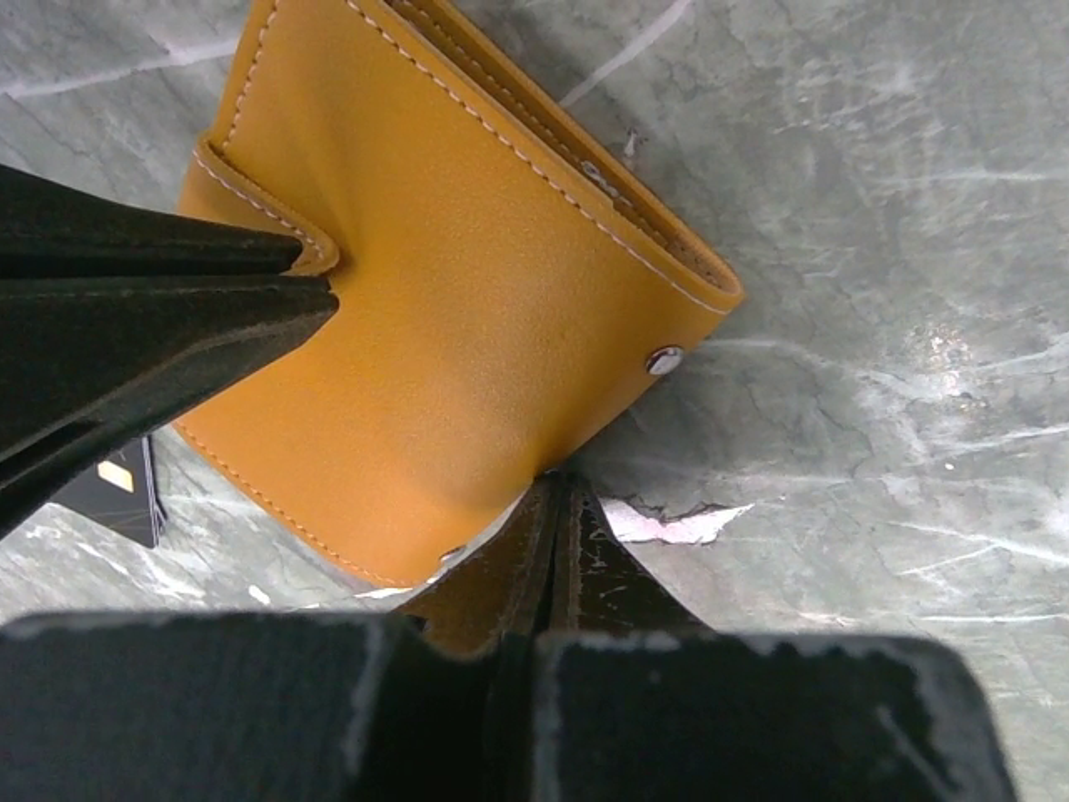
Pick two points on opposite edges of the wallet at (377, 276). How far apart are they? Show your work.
Real size ~ 7.9 cm
Edge pixels: (213, 124), (568, 454)
Size in the image = sqrt((568 - 213)**2 + (454 - 124)**2) = 485 px
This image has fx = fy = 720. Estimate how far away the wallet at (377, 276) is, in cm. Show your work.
Distance = focal length * real size / size in the image = 720 * 7.9 / 485 = 11.7 cm
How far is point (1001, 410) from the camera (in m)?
0.115
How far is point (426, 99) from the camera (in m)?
0.103
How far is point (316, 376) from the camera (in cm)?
13.4
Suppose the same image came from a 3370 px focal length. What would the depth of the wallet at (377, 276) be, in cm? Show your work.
Distance = focal length * real size / size in the image = 3370 * 7.9 / 485 = 54.9 cm
